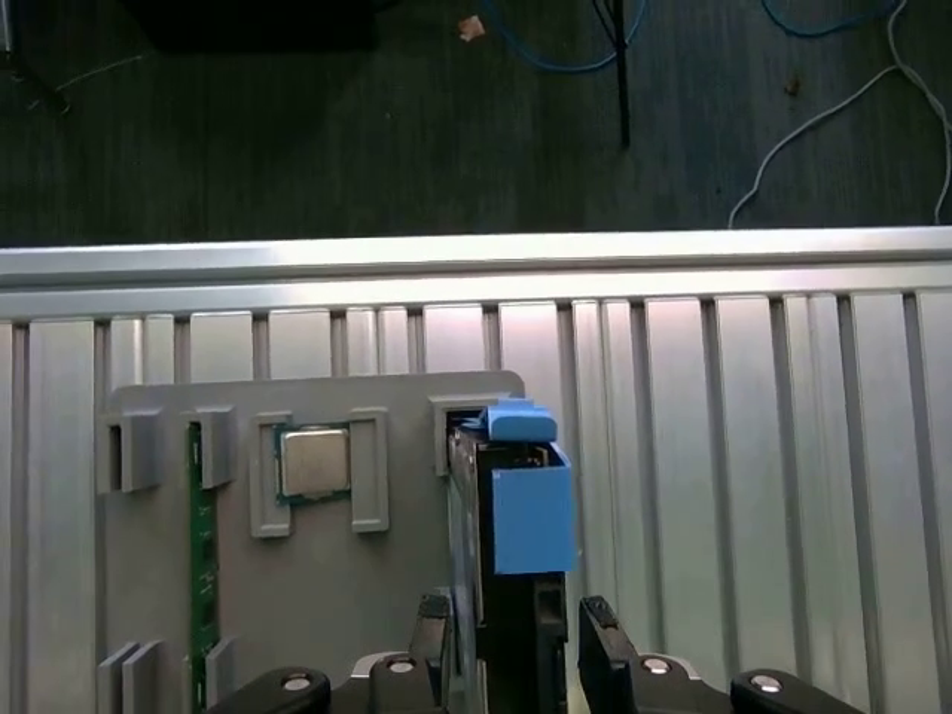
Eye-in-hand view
If a function returns true when its first argument is nearer the camera, does `check(the blue-railed disk near column 513, row 499, the fixture near column 341, row 594)` return true? -> yes
In a depth map coloured red for near and blue for far, would the blue-railed disk near column 513, row 499 be bluer than the chip near column 313, row 461? -> no
To drag a selection box from the center of the fixture near column 341, row 594 to the center of the chip near column 313, row 461 in top-origin pixel coordinates, would the y displacement be negative or positive? -> negative
